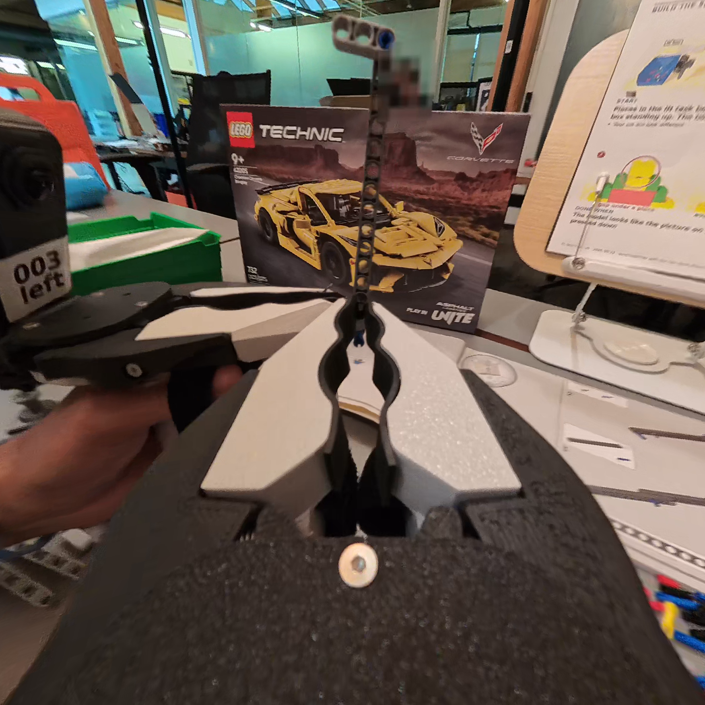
> Find the depth of the green bin at x=145, y=248. Use cm. Round it. Format: JSON
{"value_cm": 43}
> Tell me which of pixel x=656, y=52 and the short light grey beam at x=356, y=35 sits nearer to the lens. Format: JSON
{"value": "short light grey beam at x=356, y=35"}
> please estimate depth for pixel x=551, y=464
Use cm. Round it. Format: JSON
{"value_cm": 7}
> Could you estimate how far pixel x=197, y=527 is from the camera, in cm? Round it. Format: JSON
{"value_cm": 6}
> Estimate the distance from the camera to pixel x=420, y=248. Use cm. Round it. Format: JSON
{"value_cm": 42}
